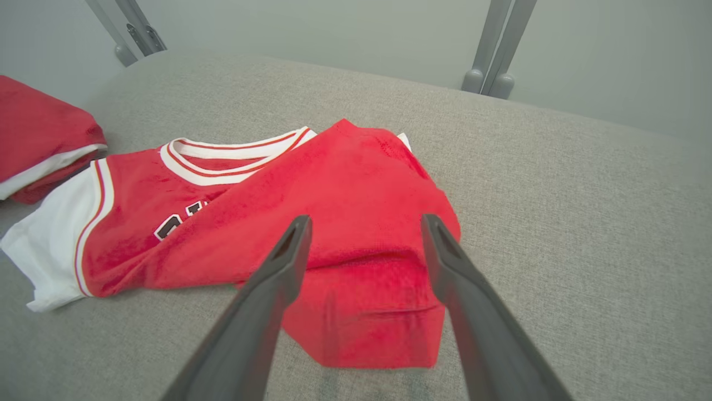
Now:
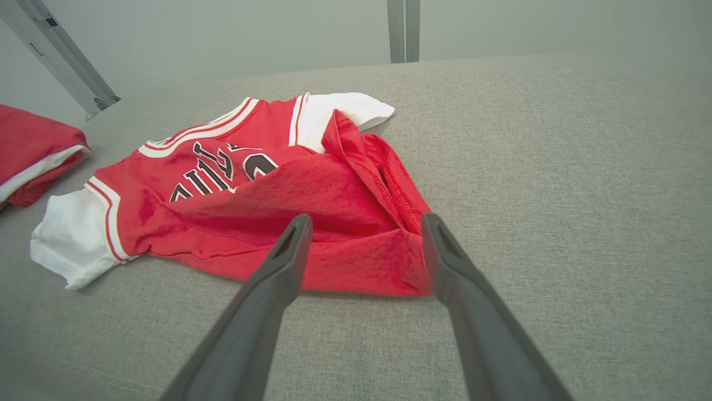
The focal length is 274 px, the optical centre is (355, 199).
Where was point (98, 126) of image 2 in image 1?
[121, 99]
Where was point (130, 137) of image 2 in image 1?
[155, 135]
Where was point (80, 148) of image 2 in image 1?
[94, 148]
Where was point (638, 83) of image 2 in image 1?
out of view
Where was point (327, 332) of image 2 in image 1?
out of view
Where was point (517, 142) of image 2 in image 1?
[644, 322]
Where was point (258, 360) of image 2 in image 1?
on the gripper
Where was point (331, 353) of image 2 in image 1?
out of view
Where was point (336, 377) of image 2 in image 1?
out of view
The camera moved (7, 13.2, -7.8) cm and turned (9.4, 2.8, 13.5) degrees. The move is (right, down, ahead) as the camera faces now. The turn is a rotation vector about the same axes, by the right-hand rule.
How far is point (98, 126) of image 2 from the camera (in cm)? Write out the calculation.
Match in image 1: (121, 99)
Lens distortion: too large to triangulate
Depth by eye ~ 47.4 cm
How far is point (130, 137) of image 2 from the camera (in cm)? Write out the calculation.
Match in image 1: (155, 135)
Lens distortion: small
Corrected for the turn = (155, 135) rotated by (-9.4, -2.8, -13.5) degrees = (132, 230)
Shift in y = 230 - 137 = 93 px
Pixels from centre = 230 - 199 = 31 px
Depth = (focal length * move down - pixels from centre * move ahead) / shift = (274 * 13.2 - 31 * (-7.8)) / 93 = (3616.8 - (-241.8)) / 93 = 3858.6 / 93 = 41.5 cm
